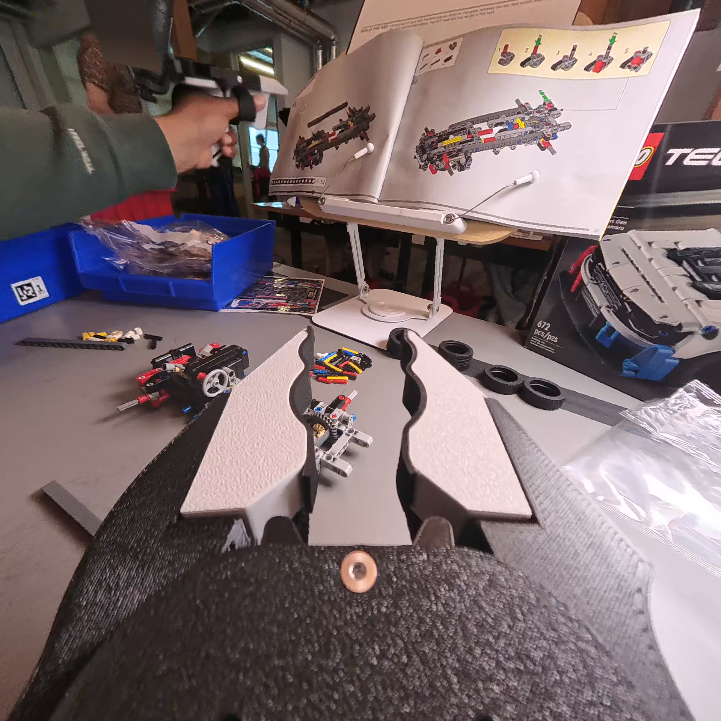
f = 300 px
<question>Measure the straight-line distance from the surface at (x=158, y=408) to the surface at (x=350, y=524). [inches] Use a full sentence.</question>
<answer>From the surface at (x=158, y=408) to the surface at (x=350, y=524) it is 8.3in.</answer>
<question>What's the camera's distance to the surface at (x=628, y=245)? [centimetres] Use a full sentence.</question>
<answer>The surface at (x=628, y=245) has a depth from the camera of 32.3cm.</answer>
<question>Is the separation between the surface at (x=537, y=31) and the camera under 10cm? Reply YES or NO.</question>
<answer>NO</answer>
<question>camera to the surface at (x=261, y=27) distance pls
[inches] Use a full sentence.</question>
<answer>From the viewpoint of this photo, the surface at (x=261, y=27) is 156.3in away.</answer>
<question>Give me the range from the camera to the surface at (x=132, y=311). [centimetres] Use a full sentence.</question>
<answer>The camera is separated from the surface at (x=132, y=311) by 46.3cm.</answer>
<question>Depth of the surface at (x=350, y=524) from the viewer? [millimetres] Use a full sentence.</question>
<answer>The surface at (x=350, y=524) lies at roughly 202mm from the camera.</answer>
